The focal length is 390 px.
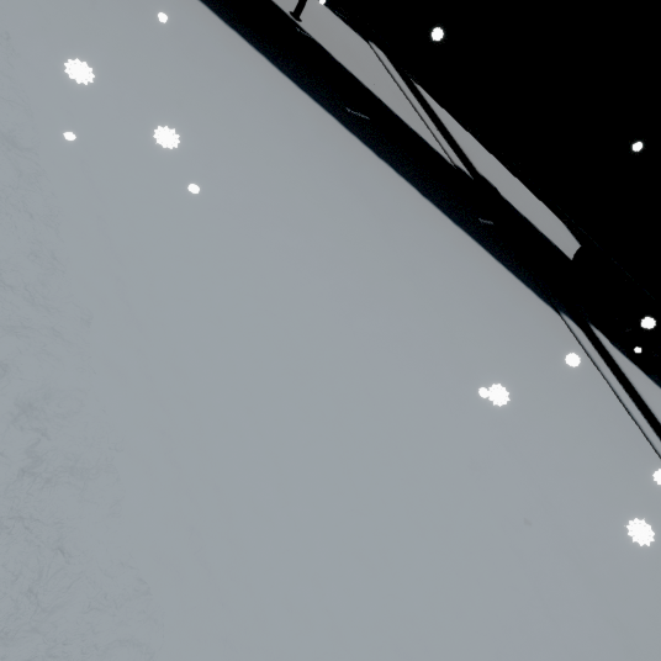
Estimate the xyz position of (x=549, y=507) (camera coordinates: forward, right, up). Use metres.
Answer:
(4.58, 2.61, -2.09)

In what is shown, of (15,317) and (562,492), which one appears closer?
(15,317)

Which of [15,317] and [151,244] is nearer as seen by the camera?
[15,317]

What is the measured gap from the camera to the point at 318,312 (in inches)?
165

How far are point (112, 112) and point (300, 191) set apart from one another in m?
2.15

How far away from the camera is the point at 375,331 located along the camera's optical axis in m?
4.52

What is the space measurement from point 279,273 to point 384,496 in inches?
94.2

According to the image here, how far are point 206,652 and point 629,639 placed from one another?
4578 mm

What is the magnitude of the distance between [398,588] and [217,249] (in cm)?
332

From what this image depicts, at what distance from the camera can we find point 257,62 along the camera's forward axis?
6.50m

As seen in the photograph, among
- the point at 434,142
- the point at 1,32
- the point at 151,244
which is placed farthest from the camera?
the point at 434,142

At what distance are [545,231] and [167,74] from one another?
9.27 metres

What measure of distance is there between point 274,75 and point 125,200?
4408 millimetres

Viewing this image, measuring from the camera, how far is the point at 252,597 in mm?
2556

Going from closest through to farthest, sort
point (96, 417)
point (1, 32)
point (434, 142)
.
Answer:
point (96, 417) < point (1, 32) < point (434, 142)

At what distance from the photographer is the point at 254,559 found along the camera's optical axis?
2675 millimetres

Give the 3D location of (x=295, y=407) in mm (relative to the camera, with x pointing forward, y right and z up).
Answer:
(3438, -285, -655)

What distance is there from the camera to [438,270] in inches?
242

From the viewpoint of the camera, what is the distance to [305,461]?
322 centimetres

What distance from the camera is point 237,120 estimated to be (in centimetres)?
528

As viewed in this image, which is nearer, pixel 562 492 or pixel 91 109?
pixel 91 109

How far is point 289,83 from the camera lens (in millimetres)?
6760

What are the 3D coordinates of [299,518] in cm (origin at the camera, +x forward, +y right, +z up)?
(296, -22, -137)
